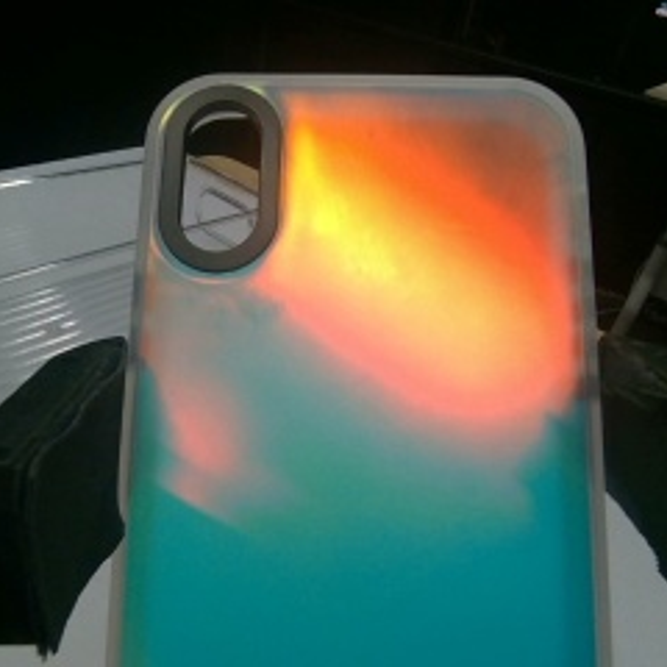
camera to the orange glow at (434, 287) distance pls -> Maybe 8.8 centimetres.
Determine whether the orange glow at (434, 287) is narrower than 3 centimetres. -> no
